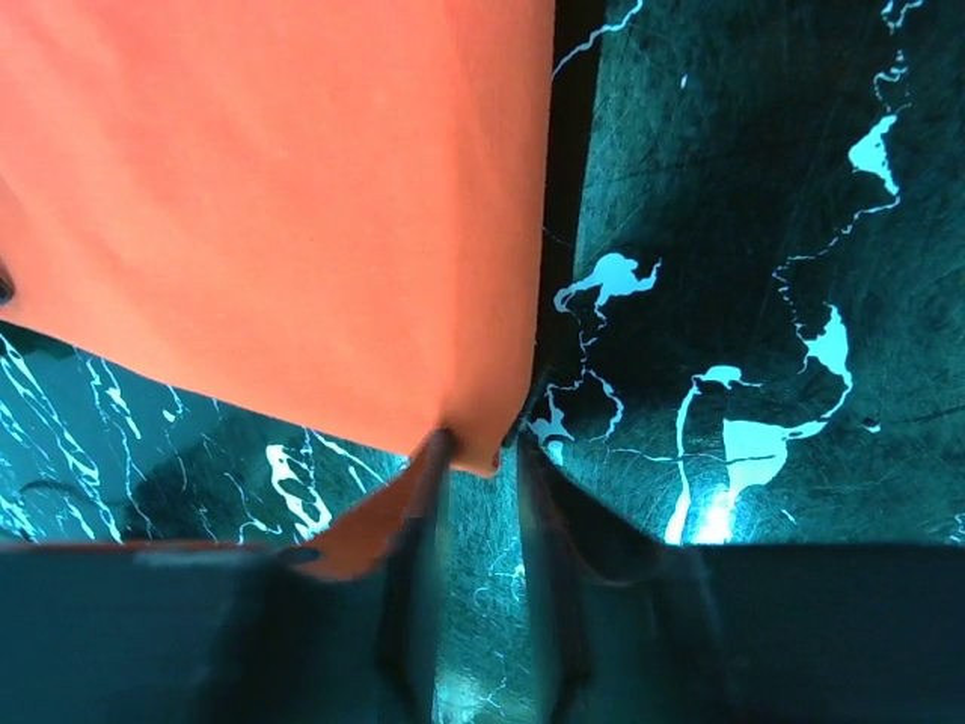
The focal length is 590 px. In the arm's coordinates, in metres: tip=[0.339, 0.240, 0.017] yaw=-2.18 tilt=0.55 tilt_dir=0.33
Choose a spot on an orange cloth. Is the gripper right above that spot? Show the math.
Orange cloth: pixel (273, 204)
Spot straight below the gripper: (481, 445)
Error right in the picture: about -0.046 m
Error up in the picture: about 0.058 m
Picture right, in the arm's axes = (cos(yaw), sin(yaw)) = (cos(-2.18), sin(-2.18)) = (-0.572, -0.820)
Picture up, in the arm's axes = (-sin(yaw), cos(yaw)) = (0.820, -0.572)
Move = error right * picture right + error up * picture up = -0.046 * (-0.572, -0.820) + 0.058 * (0.820, -0.572) = (0.074, 0.005) m
Target = tip + move = (0.339, 0.240) + (0.074, 0.005) = (0.413, 0.245) m
Distance to move = sqrt(0.074^2 + 0.005^2) = 0.074 m
Lined up (within 0.02 m)? 0.074 >= 0.02, so no
